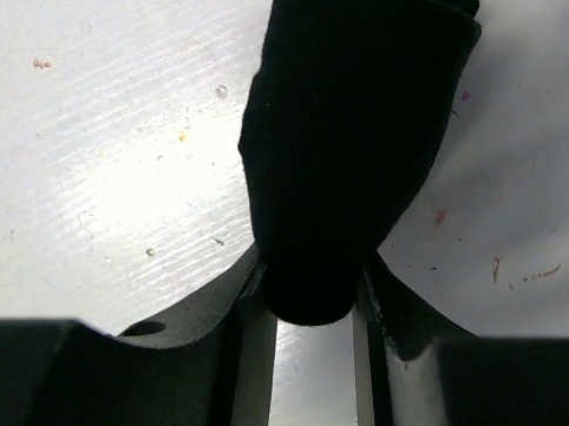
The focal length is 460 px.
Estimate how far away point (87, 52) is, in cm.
15.9
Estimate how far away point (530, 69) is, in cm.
15.2
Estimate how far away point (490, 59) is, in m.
0.15
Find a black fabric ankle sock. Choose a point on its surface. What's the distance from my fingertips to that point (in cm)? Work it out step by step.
Where the fingertips would meet: pixel (318, 245), depth ≈ 14.9 cm
Black fabric ankle sock: pixel (371, 37), depth ≈ 9.7 cm
Ahead = object depth - fingertip depth = 9.7 - 14.9 = -5.2 cm
Right of the fingertips ≈ 1.3 cm
Down from the fingertips ≈ -5.0 cm
Total distance = sqrt(ahead^2 + right^2 + down^2) = sqrt((-5.2)^2 + 1.3^2 + (-5.0)^2) = 7.3 cm
